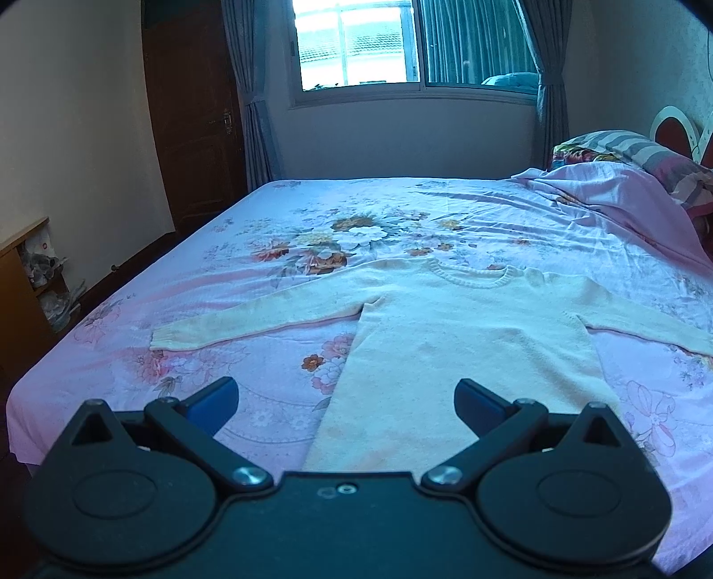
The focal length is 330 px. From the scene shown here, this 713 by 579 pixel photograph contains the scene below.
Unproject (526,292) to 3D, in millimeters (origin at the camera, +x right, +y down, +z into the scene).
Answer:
(319, -16, 537)

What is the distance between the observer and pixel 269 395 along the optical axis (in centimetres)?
40.1

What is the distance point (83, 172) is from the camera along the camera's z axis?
63.71 inches

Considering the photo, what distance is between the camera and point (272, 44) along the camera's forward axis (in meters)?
1.672

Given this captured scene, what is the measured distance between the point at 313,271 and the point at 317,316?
17.5cm

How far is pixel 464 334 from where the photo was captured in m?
0.461

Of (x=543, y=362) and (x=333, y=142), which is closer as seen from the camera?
(x=543, y=362)

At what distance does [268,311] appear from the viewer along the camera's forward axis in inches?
22.47

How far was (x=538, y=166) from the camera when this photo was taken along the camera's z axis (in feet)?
5.567

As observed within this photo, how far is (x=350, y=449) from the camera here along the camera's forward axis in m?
0.324

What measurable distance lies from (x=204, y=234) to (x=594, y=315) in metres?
1.036

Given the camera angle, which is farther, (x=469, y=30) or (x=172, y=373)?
(x=469, y=30)

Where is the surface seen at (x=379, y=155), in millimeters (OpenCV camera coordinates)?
(199, -926, 1954)

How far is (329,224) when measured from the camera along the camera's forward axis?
92.0 centimetres

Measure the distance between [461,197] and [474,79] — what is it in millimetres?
1950

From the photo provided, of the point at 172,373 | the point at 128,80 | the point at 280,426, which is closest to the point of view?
the point at 280,426

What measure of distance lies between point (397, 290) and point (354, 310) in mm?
86

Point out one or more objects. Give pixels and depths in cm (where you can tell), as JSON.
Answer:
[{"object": "window", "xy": [357, 45]}, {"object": "pink floral sheet", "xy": [312, 250], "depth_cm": 76.3}, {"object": "cream knitted sweater", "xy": [464, 339], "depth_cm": 45.4}, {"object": "wooden shelf", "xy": [22, 285]}]
